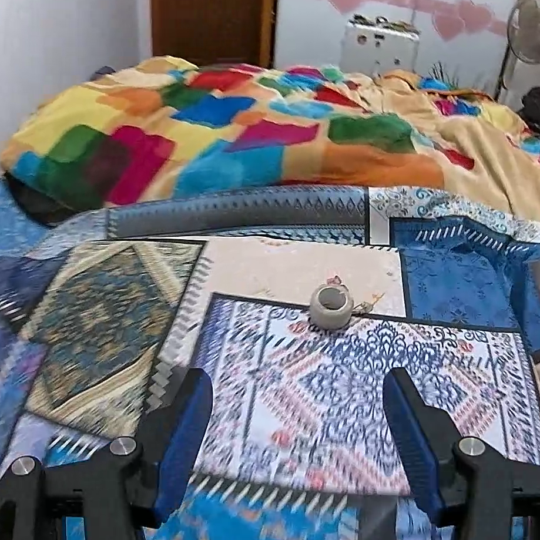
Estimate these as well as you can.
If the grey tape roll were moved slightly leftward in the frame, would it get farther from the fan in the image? yes
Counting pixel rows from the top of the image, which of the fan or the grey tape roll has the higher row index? the grey tape roll
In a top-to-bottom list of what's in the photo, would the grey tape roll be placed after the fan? yes
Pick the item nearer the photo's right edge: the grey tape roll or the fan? the fan
